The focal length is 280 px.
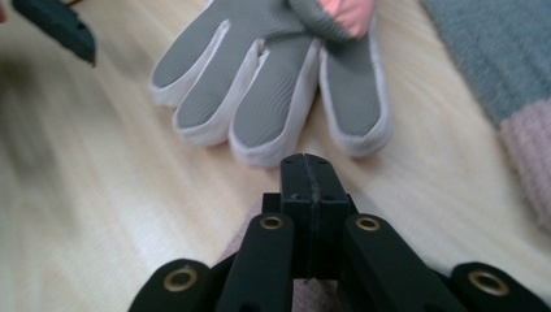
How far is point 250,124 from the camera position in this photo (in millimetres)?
110

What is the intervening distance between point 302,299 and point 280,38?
11.2cm

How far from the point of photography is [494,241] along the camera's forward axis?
4.20 inches

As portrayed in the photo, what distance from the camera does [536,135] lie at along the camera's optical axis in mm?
109

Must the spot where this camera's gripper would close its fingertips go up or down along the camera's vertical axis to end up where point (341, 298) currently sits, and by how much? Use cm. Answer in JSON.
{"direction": "down", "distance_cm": 3.1}

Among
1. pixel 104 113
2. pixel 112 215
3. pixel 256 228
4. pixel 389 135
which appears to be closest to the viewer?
pixel 256 228

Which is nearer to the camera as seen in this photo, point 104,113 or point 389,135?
point 389,135

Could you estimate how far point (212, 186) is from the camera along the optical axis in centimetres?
13.4

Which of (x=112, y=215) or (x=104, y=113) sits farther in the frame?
(x=104, y=113)

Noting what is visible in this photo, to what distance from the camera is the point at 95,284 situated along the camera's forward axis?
12.0 centimetres

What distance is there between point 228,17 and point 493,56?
13.2 centimetres

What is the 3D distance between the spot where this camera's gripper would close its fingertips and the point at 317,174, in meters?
0.026

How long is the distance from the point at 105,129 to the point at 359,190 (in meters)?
0.141

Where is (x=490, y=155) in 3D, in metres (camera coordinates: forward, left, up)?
(0.122, -0.094, 0.000)

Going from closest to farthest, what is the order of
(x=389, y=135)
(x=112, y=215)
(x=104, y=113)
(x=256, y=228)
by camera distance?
(x=256, y=228) → (x=389, y=135) → (x=112, y=215) → (x=104, y=113)

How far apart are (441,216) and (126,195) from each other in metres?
0.142

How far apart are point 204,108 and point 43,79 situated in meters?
0.146

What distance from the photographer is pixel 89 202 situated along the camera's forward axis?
0.139m

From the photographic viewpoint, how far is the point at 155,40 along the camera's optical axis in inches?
7.48

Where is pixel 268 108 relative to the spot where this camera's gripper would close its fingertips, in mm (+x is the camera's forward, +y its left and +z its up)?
(1, 12, 25)

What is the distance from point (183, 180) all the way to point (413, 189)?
0.105 m

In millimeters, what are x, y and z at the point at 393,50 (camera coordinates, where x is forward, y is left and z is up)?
(157, -66, 59)

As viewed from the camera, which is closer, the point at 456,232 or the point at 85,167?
the point at 456,232

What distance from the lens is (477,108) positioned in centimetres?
13.3

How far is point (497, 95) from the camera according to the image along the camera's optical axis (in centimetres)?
12.7

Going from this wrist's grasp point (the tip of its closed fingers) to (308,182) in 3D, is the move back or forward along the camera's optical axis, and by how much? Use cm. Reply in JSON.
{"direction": "back", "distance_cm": 2.9}

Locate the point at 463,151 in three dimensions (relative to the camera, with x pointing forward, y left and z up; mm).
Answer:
(125, -84, 2)
